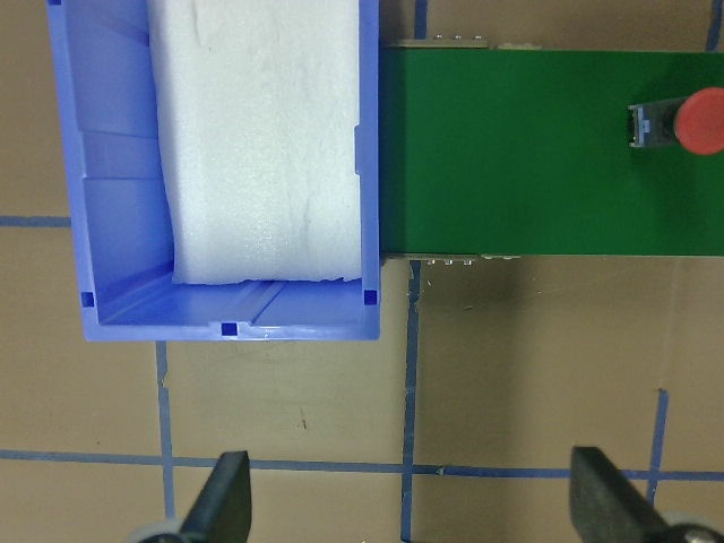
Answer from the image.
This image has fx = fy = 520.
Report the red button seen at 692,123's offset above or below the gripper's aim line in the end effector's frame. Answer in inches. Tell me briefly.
Shift 5.1 inches up.
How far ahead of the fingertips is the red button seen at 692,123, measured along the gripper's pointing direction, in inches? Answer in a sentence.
The forward distance from the fingertips along the gripper's axis to the red button seen at 692,123 is 6.7 inches.
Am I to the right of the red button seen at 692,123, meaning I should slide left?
no
